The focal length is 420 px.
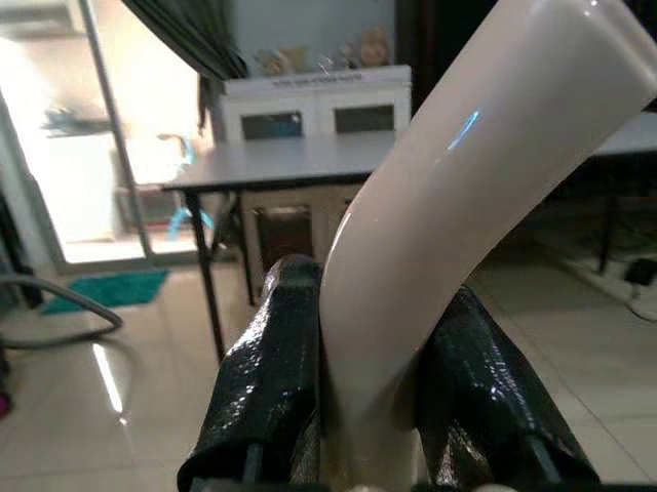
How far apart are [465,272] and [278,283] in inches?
1.26

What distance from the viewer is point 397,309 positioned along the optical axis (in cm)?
6.1

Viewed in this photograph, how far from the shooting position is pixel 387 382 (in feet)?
0.21

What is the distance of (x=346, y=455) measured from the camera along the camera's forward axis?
0.237 feet

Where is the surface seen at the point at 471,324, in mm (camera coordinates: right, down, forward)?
(22, 13, 64)

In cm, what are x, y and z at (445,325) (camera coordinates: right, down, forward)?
(1.8, 1.3, 6.4)

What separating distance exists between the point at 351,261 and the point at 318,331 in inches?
0.48

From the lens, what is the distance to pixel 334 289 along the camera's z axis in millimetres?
65

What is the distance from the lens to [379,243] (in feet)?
0.20

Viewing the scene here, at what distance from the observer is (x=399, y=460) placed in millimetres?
77

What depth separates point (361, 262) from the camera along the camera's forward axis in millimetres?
63

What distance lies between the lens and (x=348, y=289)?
6.3cm

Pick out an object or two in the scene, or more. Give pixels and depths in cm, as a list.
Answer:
- cream curved handle (452,214): 5.7 cm

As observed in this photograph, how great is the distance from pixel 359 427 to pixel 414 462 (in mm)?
21

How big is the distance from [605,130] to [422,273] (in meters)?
0.04
